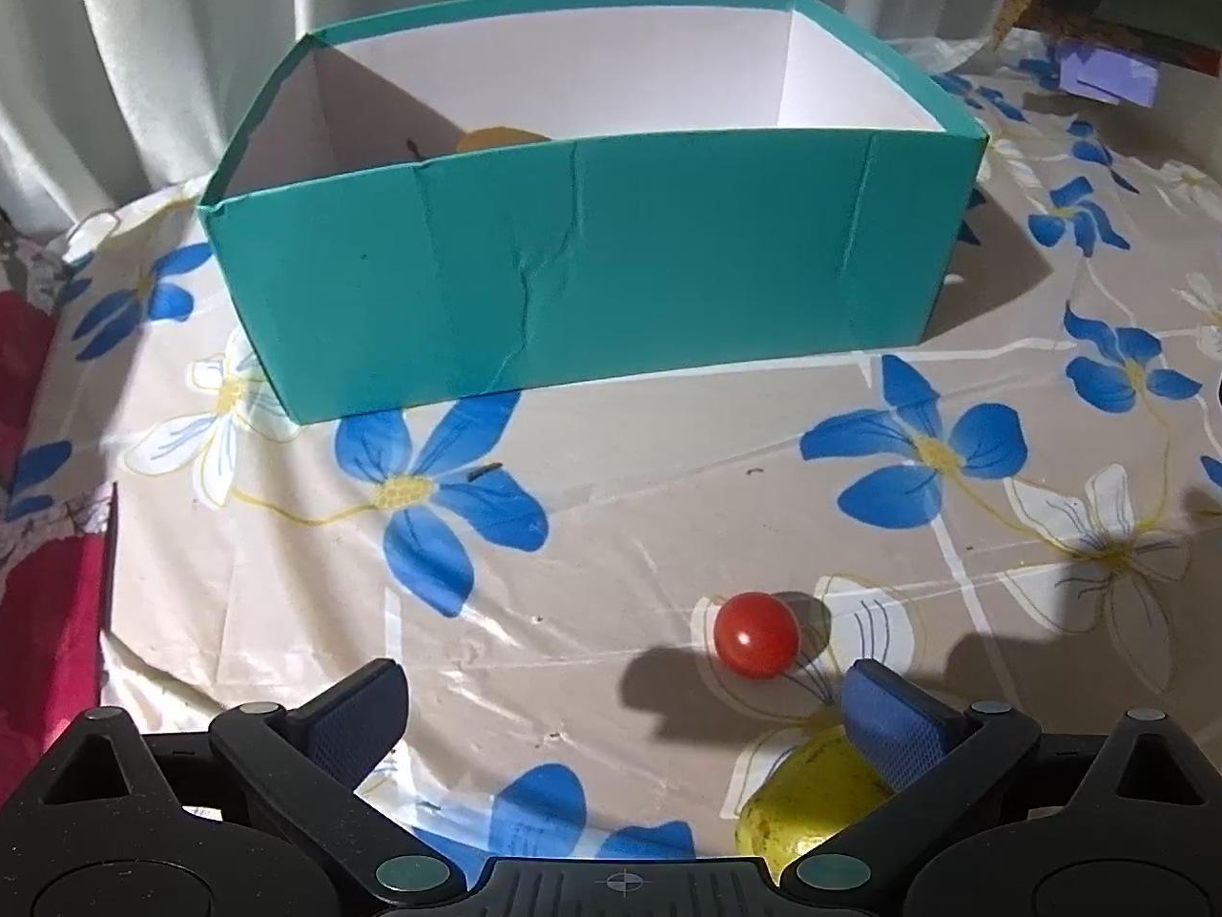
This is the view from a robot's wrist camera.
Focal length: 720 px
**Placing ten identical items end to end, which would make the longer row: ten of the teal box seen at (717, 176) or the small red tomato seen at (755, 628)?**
The teal box

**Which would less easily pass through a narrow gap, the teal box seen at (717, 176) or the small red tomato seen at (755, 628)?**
The teal box

